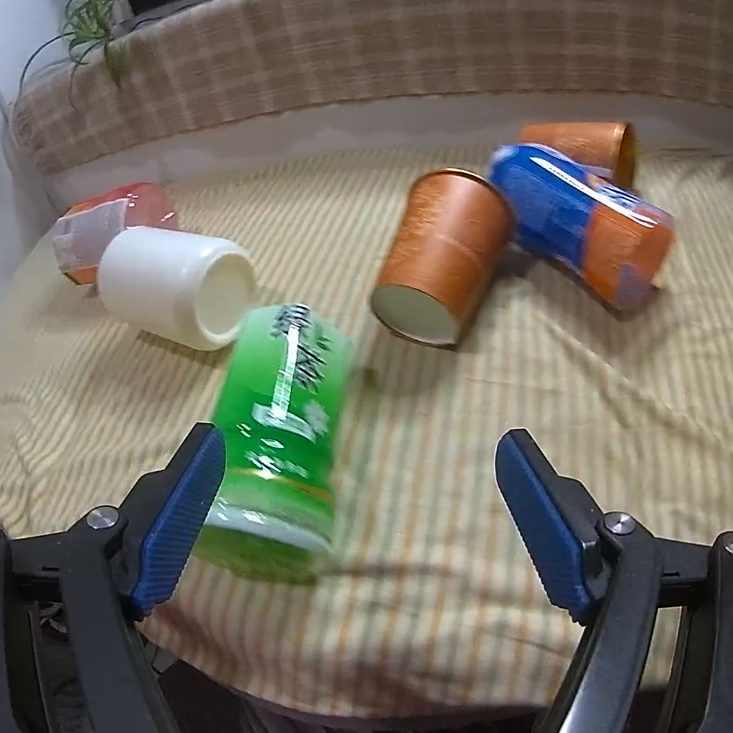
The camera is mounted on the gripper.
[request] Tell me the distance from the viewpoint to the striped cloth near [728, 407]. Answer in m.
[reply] 0.171 metres
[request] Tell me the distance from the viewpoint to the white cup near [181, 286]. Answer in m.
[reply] 0.240 metres
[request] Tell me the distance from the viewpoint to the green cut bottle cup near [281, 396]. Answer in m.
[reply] 0.179 metres
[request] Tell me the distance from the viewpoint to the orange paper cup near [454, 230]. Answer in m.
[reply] 0.229 metres
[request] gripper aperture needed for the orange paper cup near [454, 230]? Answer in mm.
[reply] 57 millimetres
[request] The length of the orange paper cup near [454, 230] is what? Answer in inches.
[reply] 4.1 inches
